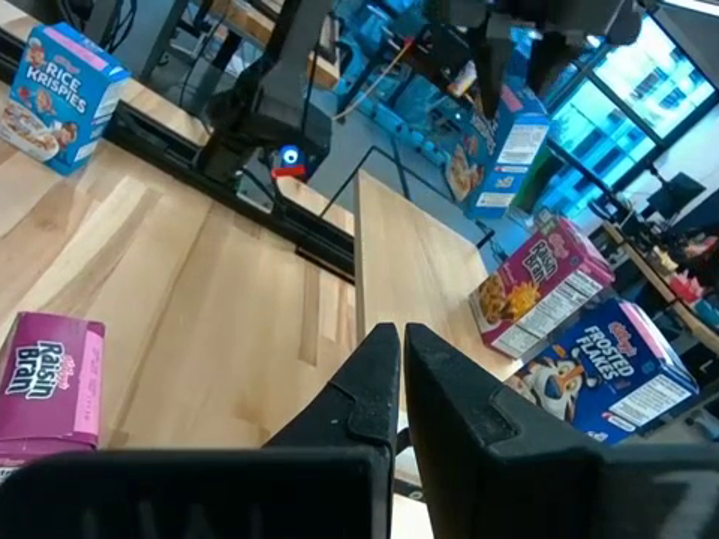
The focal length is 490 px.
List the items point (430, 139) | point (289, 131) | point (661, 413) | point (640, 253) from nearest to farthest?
1. point (661, 413)
2. point (289, 131)
3. point (640, 253)
4. point (430, 139)

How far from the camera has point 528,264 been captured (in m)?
0.457

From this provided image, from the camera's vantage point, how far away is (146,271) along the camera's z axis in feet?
1.529

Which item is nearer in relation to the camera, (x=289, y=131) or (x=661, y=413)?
(x=661, y=413)

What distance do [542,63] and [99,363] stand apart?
0.418 metres

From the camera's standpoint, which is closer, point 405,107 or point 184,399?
point 184,399

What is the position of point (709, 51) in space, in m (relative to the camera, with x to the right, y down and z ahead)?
(3.006, -1.871, 4.073)

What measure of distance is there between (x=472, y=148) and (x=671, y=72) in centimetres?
484.4

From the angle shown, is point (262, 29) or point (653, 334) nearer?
point (653, 334)

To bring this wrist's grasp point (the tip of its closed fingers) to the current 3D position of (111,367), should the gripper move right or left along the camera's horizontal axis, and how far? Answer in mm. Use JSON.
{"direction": "left", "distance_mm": 203}

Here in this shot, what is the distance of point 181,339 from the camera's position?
0.436m

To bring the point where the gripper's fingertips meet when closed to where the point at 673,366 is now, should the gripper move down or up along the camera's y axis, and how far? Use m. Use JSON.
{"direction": "down", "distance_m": 0.046}

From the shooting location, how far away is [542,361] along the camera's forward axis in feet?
1.268

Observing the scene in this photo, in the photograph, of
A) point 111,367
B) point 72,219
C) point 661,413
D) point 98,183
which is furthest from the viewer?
point 98,183

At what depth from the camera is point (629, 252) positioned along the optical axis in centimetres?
355.7

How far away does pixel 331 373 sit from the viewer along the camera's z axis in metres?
0.527

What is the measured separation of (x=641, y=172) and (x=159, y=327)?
505.8 centimetres

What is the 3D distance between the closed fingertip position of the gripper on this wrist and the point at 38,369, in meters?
0.186

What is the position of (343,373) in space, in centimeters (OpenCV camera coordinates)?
(-0.3, 1.7, 7.9)

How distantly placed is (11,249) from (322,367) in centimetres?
30.4

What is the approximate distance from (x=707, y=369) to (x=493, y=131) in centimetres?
357.0

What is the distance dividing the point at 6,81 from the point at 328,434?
0.657 metres

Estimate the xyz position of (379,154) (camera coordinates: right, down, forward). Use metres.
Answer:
(0.156, -0.887, 3.744)

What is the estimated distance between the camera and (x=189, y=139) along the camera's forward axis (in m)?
0.667

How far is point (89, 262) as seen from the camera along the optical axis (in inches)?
17.00

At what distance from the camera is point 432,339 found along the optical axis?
0.095m

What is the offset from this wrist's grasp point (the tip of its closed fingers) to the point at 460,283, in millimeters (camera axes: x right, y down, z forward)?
(99, -2, 420)
